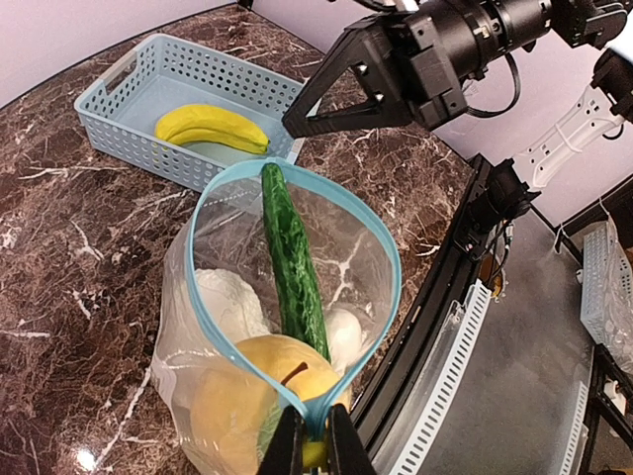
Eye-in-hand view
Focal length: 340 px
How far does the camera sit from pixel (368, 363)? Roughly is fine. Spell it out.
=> Forty centimetres.
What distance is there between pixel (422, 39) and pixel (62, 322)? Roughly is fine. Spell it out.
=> Forty-two centimetres.
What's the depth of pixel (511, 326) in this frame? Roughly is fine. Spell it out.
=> Fifty-one centimetres.
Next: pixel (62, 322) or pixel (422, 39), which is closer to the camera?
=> Pixel (422, 39).
